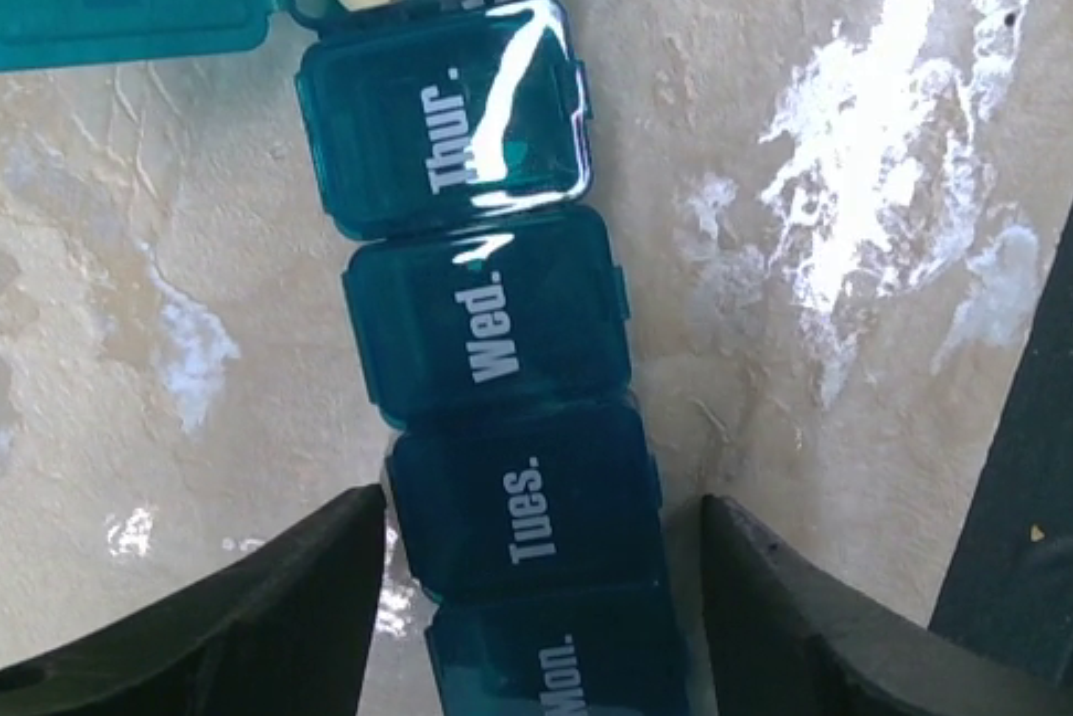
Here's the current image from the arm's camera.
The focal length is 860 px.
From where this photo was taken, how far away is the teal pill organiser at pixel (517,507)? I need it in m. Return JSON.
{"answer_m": 0.130}
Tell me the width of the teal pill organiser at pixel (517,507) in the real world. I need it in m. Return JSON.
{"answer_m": 0.027}
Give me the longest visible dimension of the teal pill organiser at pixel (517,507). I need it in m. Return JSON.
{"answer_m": 0.040}
